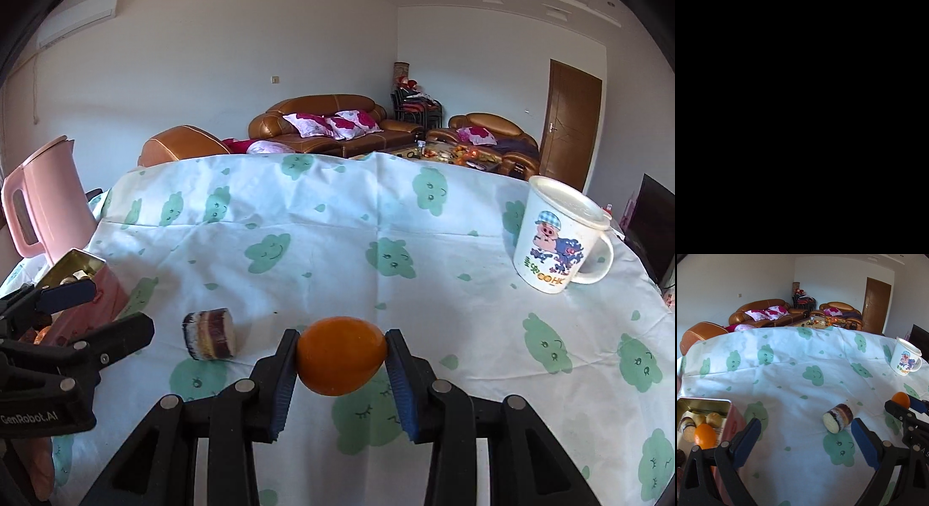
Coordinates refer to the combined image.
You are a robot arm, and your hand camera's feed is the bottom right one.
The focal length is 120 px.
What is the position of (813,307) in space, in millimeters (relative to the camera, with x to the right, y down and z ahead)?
(355, -2568, 3595)

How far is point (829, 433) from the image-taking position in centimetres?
15.3

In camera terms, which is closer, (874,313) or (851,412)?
(851,412)

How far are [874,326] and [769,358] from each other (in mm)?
4450

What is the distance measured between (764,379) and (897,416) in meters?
0.238

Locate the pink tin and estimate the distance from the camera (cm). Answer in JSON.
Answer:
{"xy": [731, 425], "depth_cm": 11.6}

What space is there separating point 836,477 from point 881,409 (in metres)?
0.148

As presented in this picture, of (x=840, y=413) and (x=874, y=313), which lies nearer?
(x=840, y=413)

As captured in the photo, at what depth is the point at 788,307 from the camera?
10.346 ft

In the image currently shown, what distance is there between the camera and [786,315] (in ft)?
8.679

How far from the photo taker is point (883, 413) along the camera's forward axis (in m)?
0.173

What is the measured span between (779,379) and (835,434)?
0.150 meters

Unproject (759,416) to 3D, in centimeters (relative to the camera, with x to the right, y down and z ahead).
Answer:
(-6.7, 5.5, 16.8)

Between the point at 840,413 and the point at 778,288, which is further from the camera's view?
the point at 778,288

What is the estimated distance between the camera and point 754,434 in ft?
0.287

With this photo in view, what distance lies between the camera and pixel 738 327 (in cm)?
110.7

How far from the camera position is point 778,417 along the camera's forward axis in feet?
0.554

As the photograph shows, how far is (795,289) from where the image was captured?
3299 millimetres
